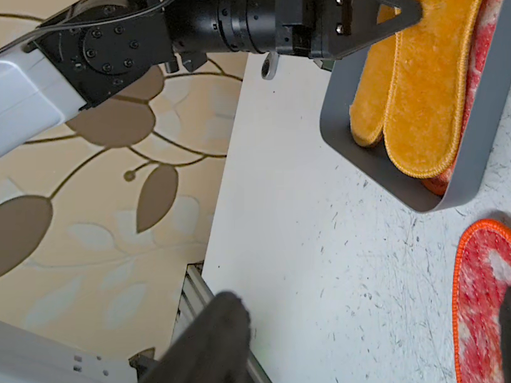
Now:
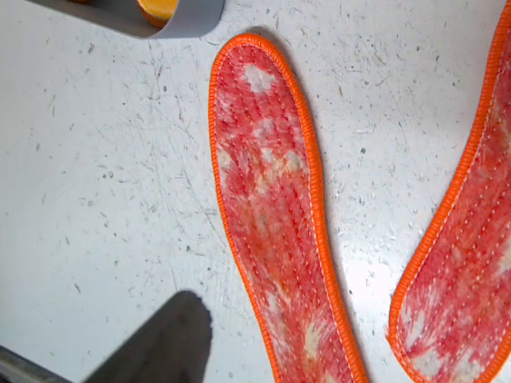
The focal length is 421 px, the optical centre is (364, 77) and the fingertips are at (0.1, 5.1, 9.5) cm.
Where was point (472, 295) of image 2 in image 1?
out of view
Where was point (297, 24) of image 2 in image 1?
out of view
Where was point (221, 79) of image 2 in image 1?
[466, 254]
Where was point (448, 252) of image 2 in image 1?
out of view
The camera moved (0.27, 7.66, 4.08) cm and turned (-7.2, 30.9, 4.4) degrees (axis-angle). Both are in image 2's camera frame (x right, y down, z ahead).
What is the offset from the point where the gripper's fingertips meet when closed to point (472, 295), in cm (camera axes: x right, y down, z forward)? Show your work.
Match in image 1: out of view, so can't triangulate
Estimated depth ~ 19.8 cm
Right of the camera ~ 5.1 cm
Down from the camera ~ 9.6 cm
From the fingertips = (right, down, depth) - fingertips = (5.1, 9.6, 19.8) - (0.1, 5.1, 9.5) = (5.0, 4.5, 10.3) cm
Is that point where the fingertips would close? no
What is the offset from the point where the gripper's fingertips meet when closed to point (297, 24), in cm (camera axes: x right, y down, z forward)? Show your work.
Match in image 1: out of view, so can't triangulate
Estimated depth ~ 25.3 cm
Right of the camera ~ -4.1 cm
Down from the camera ~ -3.0 cm
From the fingertips = (right, down, depth) - fingertips = (-4.1, -3.0, 25.3) - (0.1, 5.1, 9.5) = (-4.2, -8.1, 15.8) cm
Is that point where the fingertips would close? no
